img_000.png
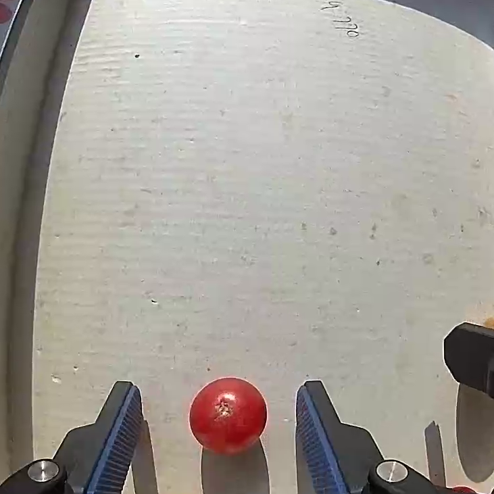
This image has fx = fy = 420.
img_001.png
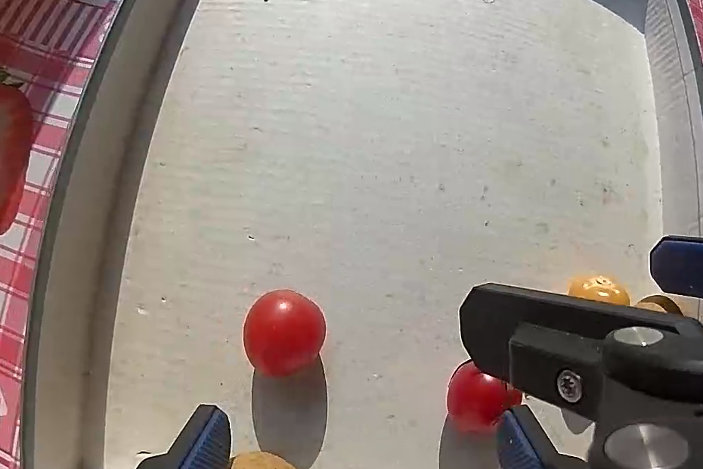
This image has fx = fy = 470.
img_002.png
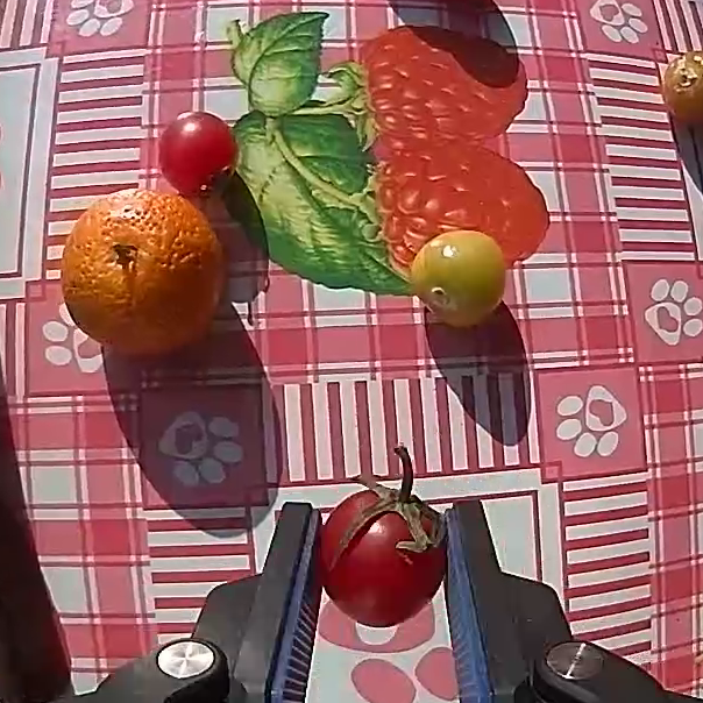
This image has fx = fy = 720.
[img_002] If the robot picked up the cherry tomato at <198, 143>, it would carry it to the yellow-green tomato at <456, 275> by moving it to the right in the frame.
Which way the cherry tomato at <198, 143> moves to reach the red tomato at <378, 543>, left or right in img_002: right.
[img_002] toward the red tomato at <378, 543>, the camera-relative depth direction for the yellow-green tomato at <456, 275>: closer
